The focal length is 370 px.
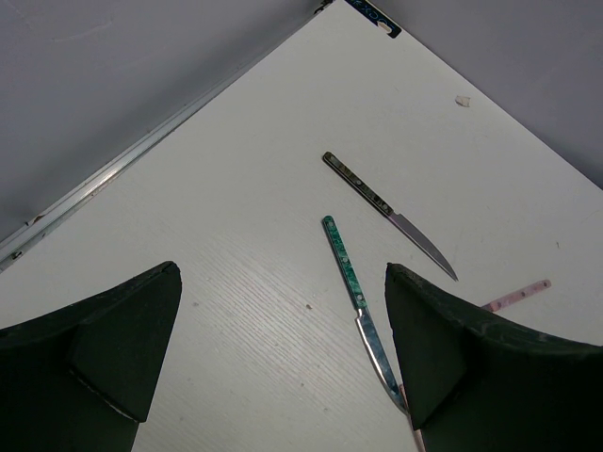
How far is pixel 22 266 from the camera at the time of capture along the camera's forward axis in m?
0.349

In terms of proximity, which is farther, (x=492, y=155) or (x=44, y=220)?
(x=492, y=155)

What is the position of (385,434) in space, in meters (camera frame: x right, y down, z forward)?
(0.095, 0.214, 0.382)

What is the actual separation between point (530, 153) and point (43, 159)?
0.680 meters

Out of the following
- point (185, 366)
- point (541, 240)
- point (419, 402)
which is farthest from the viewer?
point (541, 240)

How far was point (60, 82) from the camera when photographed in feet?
1.041

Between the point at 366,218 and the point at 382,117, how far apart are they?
0.557ft

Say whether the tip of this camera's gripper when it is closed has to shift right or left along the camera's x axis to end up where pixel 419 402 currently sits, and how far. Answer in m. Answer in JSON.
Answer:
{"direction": "right", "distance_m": 0.042}

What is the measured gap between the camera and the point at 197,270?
391 millimetres

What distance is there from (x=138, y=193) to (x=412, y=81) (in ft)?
1.459

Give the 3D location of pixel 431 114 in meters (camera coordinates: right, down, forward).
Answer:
(0.213, -0.178, 0.569)

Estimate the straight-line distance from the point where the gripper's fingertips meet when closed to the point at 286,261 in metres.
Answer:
0.272

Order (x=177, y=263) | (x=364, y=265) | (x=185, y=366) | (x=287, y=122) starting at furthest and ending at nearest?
(x=287, y=122)
(x=364, y=265)
(x=177, y=263)
(x=185, y=366)

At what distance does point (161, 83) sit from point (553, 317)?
588 millimetres

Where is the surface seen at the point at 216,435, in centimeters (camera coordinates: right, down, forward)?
(-7.3, 19.2, 34.1)

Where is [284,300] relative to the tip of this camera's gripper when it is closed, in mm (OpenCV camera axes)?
(-6, 61, 254)

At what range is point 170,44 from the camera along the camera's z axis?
15.68 inches

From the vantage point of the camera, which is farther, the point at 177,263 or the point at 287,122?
the point at 287,122

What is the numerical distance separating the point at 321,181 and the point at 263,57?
0.205 meters

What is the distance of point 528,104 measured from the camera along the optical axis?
599 millimetres

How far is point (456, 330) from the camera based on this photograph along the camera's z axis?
0.267 ft

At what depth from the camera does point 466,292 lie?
47.1 centimetres

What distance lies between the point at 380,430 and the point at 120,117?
1.444 ft

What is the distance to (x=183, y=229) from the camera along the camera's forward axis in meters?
0.403

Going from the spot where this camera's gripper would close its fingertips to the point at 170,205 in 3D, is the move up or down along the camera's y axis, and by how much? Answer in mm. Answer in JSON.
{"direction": "up", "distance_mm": 43}

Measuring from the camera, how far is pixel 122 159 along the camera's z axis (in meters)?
0.438

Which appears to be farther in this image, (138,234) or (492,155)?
(492,155)
